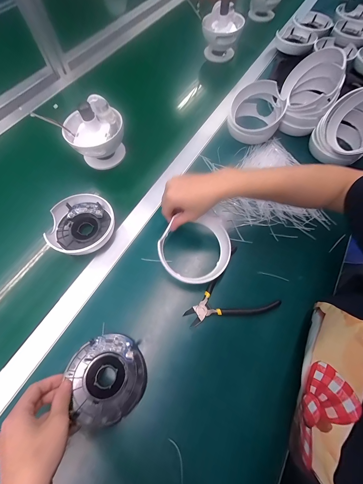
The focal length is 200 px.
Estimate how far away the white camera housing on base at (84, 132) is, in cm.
43.0
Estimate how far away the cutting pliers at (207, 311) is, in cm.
33.9
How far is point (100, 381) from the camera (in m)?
0.27
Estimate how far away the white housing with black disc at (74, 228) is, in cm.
37.8
